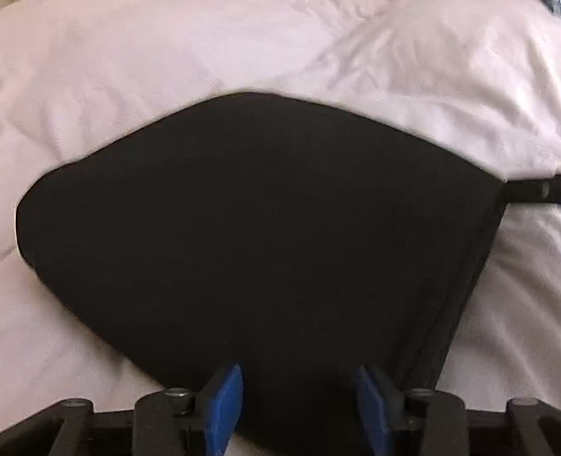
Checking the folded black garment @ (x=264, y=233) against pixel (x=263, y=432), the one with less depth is pixel (x=263, y=432).
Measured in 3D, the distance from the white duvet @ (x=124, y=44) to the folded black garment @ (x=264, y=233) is 38.2cm.
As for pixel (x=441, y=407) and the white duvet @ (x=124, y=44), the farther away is the white duvet @ (x=124, y=44).
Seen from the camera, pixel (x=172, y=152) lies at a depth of 28.3cm.
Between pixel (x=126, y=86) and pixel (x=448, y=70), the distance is 34.7cm.
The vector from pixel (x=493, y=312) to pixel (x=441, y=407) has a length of 17.1cm.
